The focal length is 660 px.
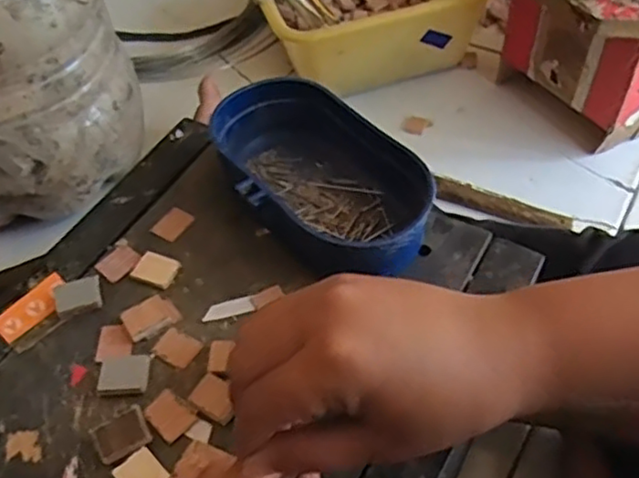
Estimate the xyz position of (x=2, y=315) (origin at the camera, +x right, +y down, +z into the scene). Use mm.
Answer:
(-187, 45, 387)

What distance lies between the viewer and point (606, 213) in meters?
0.672

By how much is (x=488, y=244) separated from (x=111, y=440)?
0.237 meters

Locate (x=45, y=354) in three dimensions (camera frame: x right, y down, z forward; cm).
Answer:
(-15.4, 6.5, 36.9)

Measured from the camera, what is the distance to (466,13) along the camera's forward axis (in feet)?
2.389

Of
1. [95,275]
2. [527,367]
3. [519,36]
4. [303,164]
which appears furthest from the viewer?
[519,36]

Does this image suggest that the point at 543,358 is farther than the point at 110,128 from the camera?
No

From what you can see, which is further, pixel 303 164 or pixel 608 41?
pixel 608 41

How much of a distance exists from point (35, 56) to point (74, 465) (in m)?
0.370

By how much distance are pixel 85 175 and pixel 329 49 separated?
286mm

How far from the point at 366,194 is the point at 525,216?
0.292m

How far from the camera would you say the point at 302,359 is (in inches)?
8.74

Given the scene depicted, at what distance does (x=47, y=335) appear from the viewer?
1.230ft

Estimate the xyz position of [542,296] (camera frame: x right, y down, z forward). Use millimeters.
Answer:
(87, 22, 256)

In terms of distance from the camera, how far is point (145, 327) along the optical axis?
0.368 metres

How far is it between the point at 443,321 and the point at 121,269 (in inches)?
9.06

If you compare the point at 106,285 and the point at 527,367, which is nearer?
the point at 527,367

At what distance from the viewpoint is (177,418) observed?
339 mm

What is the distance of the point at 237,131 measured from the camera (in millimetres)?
437

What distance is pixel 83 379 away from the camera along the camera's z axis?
1.171ft

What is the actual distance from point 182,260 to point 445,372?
8.72 inches

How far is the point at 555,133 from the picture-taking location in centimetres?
73.5

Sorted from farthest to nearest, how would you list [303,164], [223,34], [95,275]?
1. [223,34]
2. [303,164]
3. [95,275]
